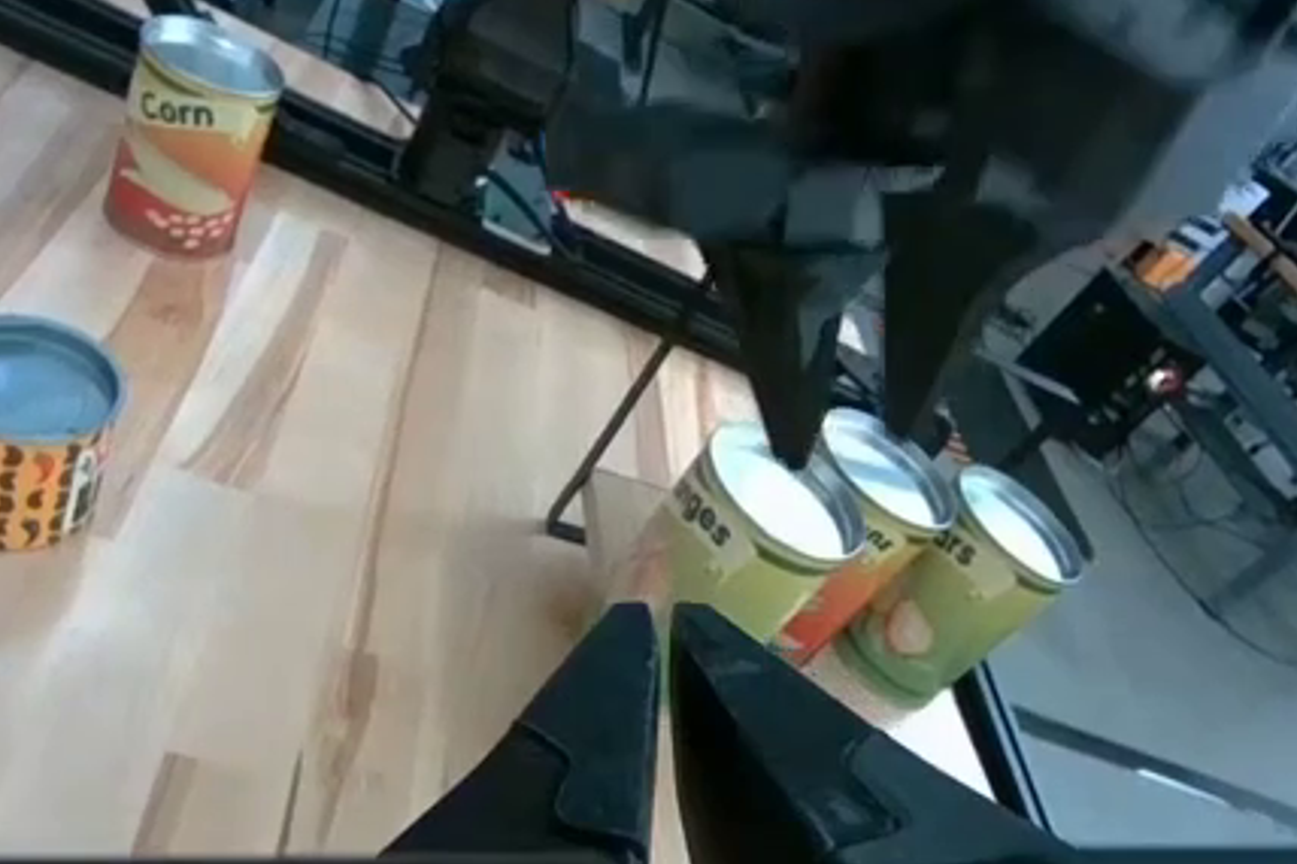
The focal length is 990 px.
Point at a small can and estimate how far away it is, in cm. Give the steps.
Position in the image: (25, 392)
Edge pixels: (8, 551), (27, 315)
Size in pixels = √((27 − 8)² + (551 − 315)²) = 237 px
Real size ≈ 8.5 cm
Depth = focal length × real size / size in pixels = 990 × 8.5 / 237 = 35.5 cm
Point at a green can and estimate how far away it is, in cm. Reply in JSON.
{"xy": [1001, 565], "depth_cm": 41.3}
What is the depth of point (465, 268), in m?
0.65
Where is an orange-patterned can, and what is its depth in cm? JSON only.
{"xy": [901, 489], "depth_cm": 40.5}
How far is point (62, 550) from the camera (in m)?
0.36
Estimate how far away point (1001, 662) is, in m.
2.25
